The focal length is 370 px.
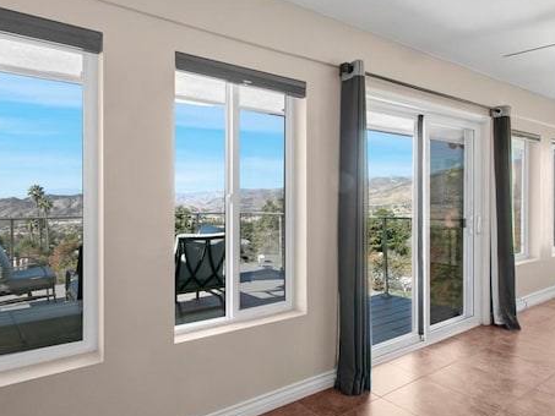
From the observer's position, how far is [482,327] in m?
4.41

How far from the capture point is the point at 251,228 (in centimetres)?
259

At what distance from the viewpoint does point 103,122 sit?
179 cm

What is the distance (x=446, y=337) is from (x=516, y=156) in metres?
2.90

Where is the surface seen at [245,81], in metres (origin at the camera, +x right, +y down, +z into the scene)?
(-0.21, -0.80, 2.29)

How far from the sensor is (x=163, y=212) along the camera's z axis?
2.01m

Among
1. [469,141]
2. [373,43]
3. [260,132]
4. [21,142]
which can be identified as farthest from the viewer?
[469,141]

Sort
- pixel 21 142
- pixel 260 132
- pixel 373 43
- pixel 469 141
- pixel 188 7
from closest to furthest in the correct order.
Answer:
pixel 21 142 → pixel 188 7 → pixel 260 132 → pixel 373 43 → pixel 469 141

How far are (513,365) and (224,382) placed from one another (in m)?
2.58

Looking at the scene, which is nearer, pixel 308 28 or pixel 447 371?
pixel 308 28

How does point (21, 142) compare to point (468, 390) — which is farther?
point (468, 390)

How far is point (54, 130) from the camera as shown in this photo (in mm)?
1809

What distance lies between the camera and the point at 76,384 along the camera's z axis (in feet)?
5.70

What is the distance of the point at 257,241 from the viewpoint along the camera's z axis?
263cm

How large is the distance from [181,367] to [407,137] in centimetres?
294

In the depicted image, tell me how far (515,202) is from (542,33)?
109 inches

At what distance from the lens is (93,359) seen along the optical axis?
182 cm

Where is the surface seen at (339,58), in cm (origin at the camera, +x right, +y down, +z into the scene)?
(46, -113, 282)

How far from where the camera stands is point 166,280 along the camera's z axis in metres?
2.04

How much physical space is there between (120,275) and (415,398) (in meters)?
2.23

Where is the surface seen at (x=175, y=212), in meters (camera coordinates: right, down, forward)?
(-0.62, 0.03, 2.19)

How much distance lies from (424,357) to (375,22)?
2.87 meters

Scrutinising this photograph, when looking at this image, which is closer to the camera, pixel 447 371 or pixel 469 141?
pixel 447 371
